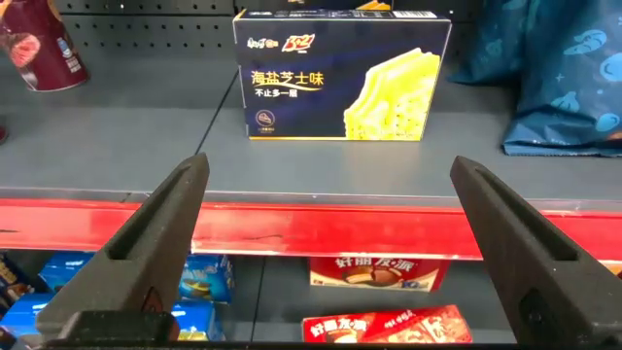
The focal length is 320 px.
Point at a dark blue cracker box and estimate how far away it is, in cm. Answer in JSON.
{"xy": [340, 67], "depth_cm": 26.2}
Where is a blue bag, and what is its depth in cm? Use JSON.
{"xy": [567, 122], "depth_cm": 26.9}
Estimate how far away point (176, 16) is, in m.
0.466
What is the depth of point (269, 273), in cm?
65.0
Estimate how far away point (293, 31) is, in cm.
24.8
